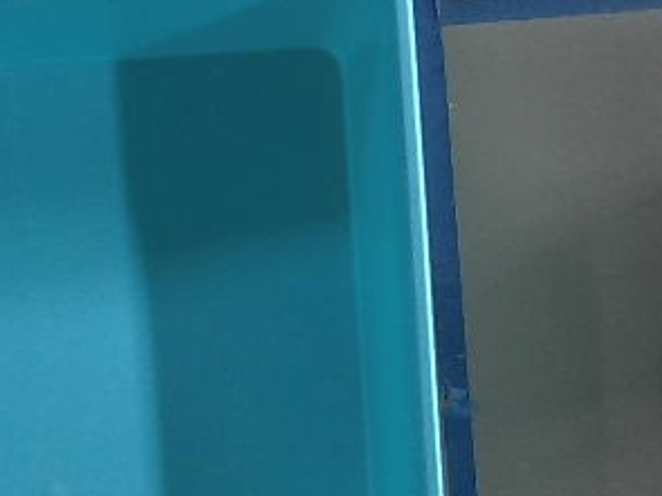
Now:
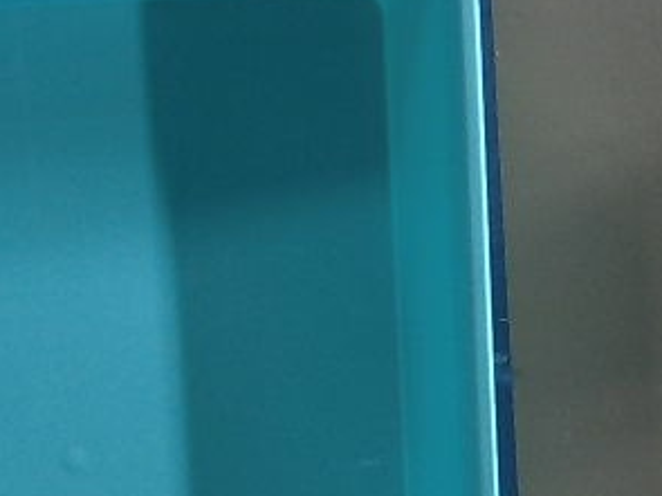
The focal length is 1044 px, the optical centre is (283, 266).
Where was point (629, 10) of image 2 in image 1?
[574, 64]
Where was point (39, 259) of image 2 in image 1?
[20, 304]
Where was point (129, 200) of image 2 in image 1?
[105, 248]
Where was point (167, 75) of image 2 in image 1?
[140, 129]
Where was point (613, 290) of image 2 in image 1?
[565, 327]
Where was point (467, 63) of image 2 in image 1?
[409, 123]
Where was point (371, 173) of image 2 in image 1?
[334, 220]
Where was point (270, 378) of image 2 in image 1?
[241, 414]
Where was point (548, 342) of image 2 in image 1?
[505, 377]
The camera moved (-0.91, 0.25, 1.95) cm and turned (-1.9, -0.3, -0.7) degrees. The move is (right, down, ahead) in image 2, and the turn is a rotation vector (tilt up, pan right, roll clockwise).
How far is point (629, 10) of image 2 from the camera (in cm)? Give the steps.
Same point in image 1: (574, 64)
Lens distortion: small
With the camera's turn undone = (574, 64) rotated by (1.9, 0.3, 0.7) degrees = (585, 31)
Disparity in x = 585 − 629 = -44 px
Pixels from centre = 585 − 283 = 302 px
Depth = (focal length × move right − pixels from centre × move ahead) / disparity = (1044 × (-0.91) − 302 × 1.95) / (-44) = (-950.04 − 588.9) / (-44) = -1538.94 / (-44) = 35.0 cm
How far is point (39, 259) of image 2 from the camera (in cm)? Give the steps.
Same point in image 1: (20, 304)
Lens distortion: small
With the camera's turn undone = (20, 304) rotated by (1.9, 0.3, 0.7) degrees = (26, 266)
Disparity in x = 26 − 39 = -13 px
Pixels from centre = 26 − 283 = -257 px
Depth = (focal length × move right − pixels from centre × move ahead) / disparity = (1044 × (-0.91) − (-257) × 1.95) / (-13) = (-950.04 − (-501.15)) / (-13) = -448.89 / (-13) = 34.5 cm
